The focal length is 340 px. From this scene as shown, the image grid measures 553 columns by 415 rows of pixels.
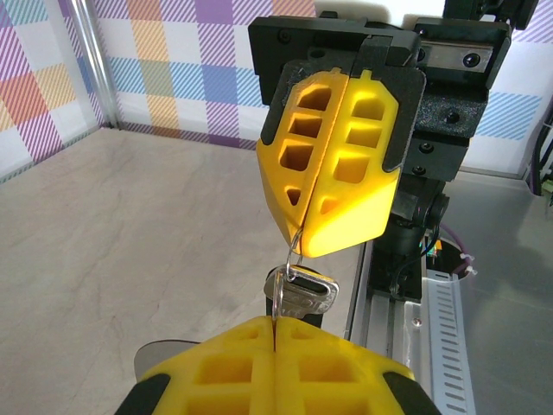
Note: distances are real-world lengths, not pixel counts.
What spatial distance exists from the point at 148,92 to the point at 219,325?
0.70 metres

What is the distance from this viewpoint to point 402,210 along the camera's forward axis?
427 mm

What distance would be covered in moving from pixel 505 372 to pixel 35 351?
0.53m

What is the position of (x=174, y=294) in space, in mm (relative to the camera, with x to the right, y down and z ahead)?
(-131, 115, 455)

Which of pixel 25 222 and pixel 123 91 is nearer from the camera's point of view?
pixel 25 222

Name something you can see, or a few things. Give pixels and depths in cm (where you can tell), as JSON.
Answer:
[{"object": "keyring", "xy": [295, 264]}, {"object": "silver key", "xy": [307, 293], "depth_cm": 11.8}]

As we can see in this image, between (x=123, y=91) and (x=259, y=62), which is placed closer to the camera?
(x=259, y=62)

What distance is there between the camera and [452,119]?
14.5 centimetres

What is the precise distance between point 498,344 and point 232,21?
29.03 inches

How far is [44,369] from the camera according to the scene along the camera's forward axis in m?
0.37

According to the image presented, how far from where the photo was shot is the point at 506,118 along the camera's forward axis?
64.8 centimetres

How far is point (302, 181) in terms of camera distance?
112 millimetres

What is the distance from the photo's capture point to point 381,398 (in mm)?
56

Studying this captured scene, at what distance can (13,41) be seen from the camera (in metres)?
0.68

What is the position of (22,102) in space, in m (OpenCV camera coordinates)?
(-0.536, -0.229, 0.723)

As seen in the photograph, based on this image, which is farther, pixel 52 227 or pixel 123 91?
pixel 123 91

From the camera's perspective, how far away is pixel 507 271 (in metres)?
0.49

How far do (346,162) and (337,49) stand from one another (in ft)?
0.18
